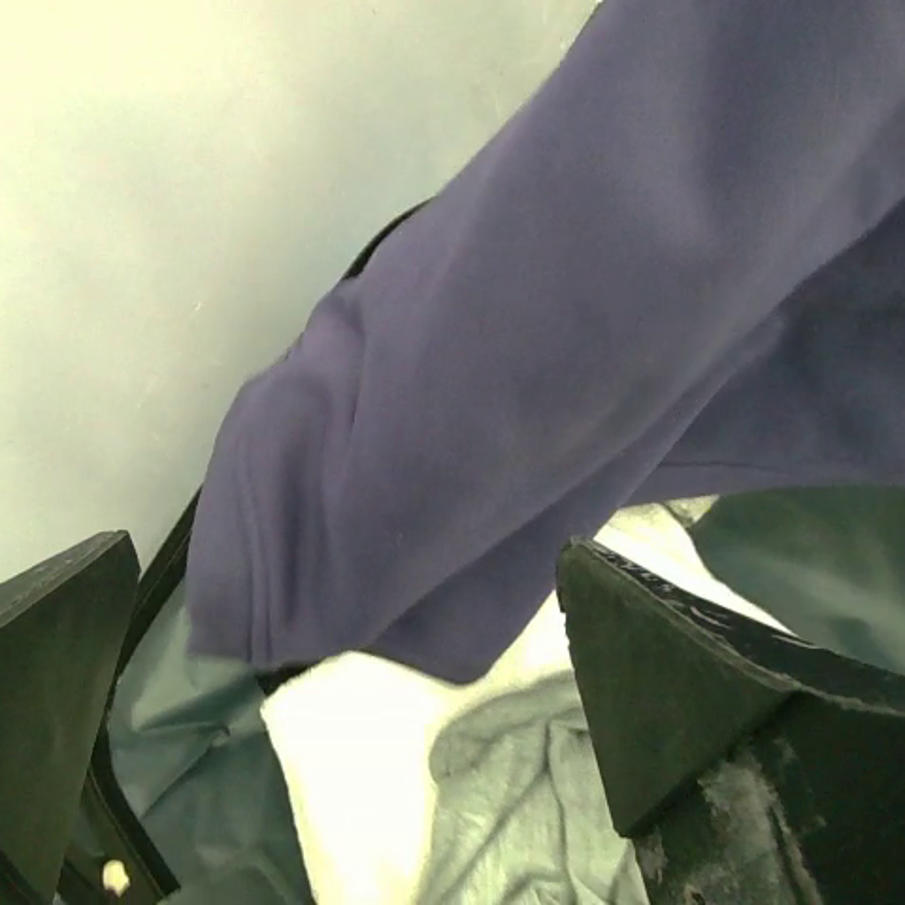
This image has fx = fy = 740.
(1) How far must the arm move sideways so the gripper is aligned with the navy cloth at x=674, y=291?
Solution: 0.072 m right
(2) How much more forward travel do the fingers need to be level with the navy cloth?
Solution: 0.051 m
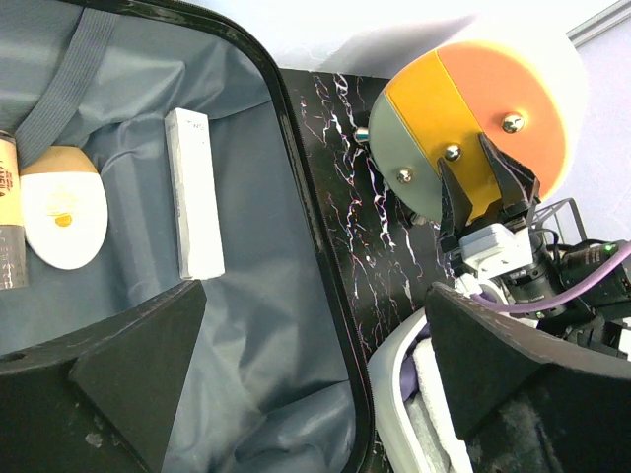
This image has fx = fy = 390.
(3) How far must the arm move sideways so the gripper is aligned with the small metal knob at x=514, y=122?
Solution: 0.210 m right
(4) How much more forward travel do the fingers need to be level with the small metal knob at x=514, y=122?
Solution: 0.278 m
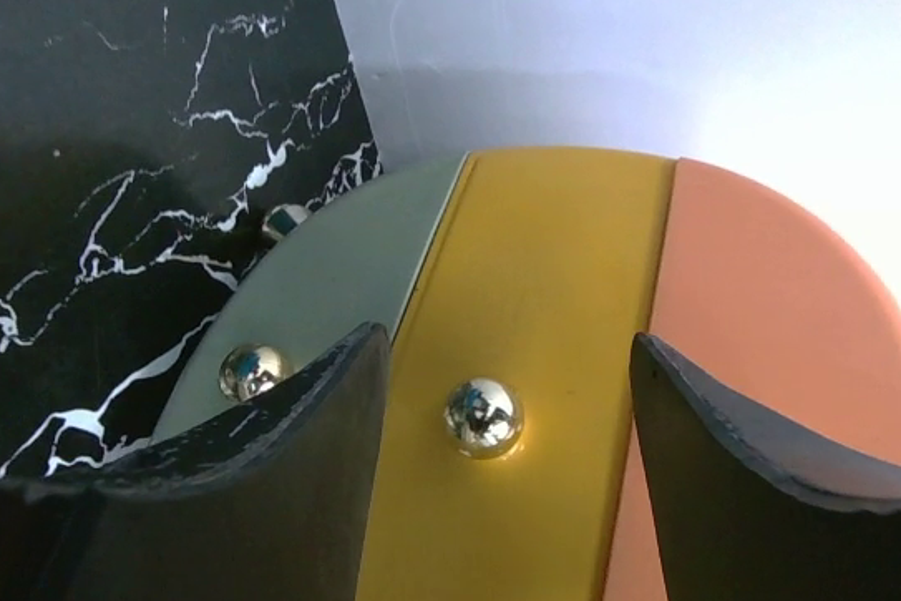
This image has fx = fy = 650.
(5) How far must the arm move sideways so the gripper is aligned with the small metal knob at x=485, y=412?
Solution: 0.007 m left
